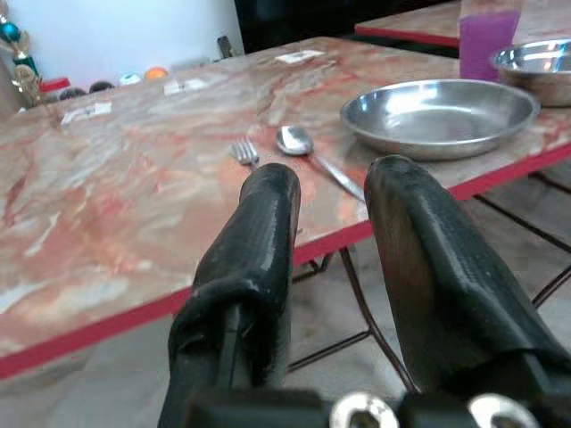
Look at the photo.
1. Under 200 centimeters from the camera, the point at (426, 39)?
yes
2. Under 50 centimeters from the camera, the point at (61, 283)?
yes
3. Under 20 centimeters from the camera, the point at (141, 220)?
no
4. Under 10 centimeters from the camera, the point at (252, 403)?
yes
